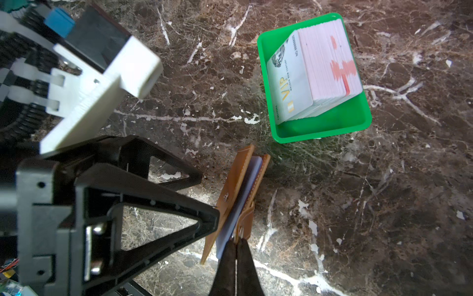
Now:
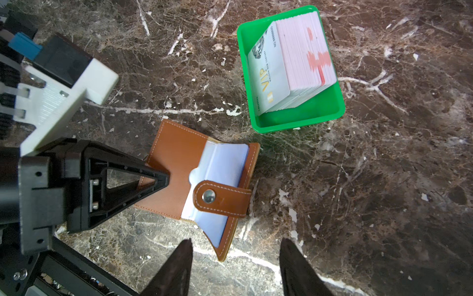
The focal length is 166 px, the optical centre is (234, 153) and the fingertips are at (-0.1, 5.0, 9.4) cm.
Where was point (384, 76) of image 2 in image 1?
[413, 84]
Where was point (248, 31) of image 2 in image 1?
[269, 40]
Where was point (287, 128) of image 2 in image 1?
[308, 138]
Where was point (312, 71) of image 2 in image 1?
[336, 81]
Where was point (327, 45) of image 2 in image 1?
[351, 54]
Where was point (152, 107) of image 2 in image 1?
[171, 114]
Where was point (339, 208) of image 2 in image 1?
[363, 223]
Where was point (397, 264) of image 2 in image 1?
[429, 286]
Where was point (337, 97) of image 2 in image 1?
[363, 108]
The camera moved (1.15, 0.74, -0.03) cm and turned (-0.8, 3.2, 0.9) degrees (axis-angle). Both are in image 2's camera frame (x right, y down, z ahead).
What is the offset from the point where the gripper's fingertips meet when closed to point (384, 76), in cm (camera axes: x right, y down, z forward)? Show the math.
Match in image 1: (413, 84)
Lens distortion: small
Without the rotation = (413, 84) rotated by (0.8, -3.2, -0.9) degrees = (394, 83)
Disparity in x = 394 − 384 = 10 px
Pixels from centre = 394 − 234 = 160 px
Depth = (focal length × move right − pixels from centre × move ahead) / disparity = (166 × 1.15 − 160 × (-0.03)) / 10 = (190.9 − (-4.8)) / 10 = 195.7 / 10 = 19.6 cm
Right of the camera ≈ 17.8 cm
Down from the camera ≈ -8.6 cm
From the fingertips = (right, down, depth) − fingertips = (17.8, -8.6, 19.6) − (-0.1, 5.0, 9.4) = (17.9, -13.6, 10.2) cm
Between the fingers? no
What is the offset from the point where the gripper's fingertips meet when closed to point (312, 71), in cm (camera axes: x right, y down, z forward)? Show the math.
Match in image 1: (336, 81)
Lens distortion: small
Without the rotation = (336, 81) rotated by (0.8, -3.2, -0.9) degrees = (323, 79)
Disparity in x = 323 − 312 = 11 px
Pixels from centre = 323 − 234 = 89 px
Depth = (focal length × move right − pixels from centre × move ahead) / disparity = (166 × 1.15 − 89 × (-0.03)) / 11 = (190.9 − (-2.67)) / 11 = 193.57 / 11 = 17.6 cm
Right of the camera ≈ 8.2 cm
Down from the camera ≈ -8.1 cm
From the fingertips = (right, down, depth) − fingertips = (8.2, -8.1, 17.6) − (-0.1, 5.0, 9.4) = (8.3, -13.1, 8.2) cm
Between the fingers? no
